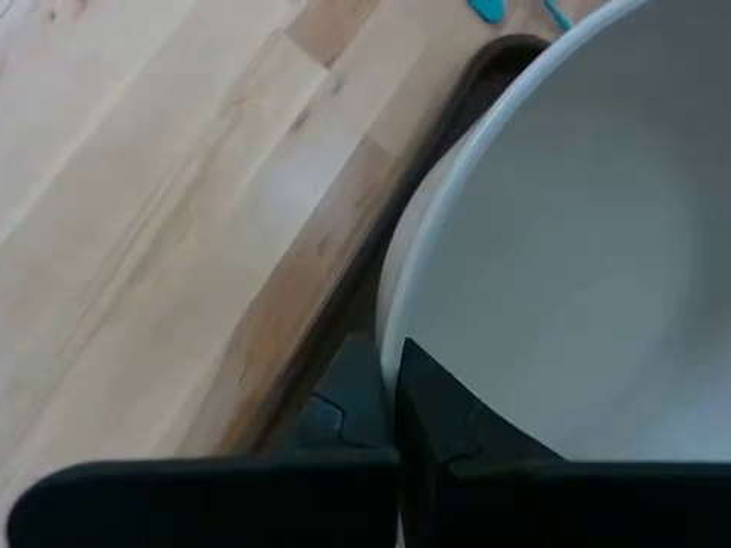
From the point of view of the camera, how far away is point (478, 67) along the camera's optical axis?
358mm

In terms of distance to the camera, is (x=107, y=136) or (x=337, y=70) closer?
(x=107, y=136)

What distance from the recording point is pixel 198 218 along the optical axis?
30.7cm

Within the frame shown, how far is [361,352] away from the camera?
0.097 m

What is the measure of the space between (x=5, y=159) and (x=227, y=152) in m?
0.124

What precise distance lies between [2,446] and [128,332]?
9.1 cm

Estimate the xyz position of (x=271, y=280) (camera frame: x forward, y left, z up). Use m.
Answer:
(0.323, 0.062, -0.005)

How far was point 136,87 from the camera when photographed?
29.4 cm

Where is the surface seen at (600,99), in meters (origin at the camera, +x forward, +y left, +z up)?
(0.127, -0.060, 0.044)

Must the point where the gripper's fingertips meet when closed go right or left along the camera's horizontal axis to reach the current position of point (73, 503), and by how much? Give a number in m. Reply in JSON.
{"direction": "left", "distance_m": 0.027}

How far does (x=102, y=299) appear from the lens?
0.939 ft

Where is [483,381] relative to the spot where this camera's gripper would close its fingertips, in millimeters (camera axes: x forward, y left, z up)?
(35, -28, -11)

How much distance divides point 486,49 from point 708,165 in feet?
0.810

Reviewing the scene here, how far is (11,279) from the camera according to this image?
0.269 meters

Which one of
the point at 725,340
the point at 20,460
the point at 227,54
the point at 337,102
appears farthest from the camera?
the point at 337,102

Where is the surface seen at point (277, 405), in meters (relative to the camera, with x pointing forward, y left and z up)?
(0.310, 0.056, -0.083)

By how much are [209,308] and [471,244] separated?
0.719ft

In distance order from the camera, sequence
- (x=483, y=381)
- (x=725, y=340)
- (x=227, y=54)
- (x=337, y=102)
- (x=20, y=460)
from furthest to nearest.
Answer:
(x=337, y=102) → (x=227, y=54) → (x=20, y=460) → (x=725, y=340) → (x=483, y=381)

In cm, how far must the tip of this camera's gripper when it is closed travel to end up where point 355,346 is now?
1.4

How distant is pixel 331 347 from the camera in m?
0.334

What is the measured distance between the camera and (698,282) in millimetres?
167

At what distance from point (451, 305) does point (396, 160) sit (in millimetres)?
239

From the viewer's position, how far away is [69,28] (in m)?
0.281

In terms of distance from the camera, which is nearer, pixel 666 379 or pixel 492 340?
pixel 492 340

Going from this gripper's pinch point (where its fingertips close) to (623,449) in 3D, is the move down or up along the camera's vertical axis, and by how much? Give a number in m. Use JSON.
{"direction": "down", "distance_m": 0.038}

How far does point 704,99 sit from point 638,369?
0.087m

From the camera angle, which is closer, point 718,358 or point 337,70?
point 718,358
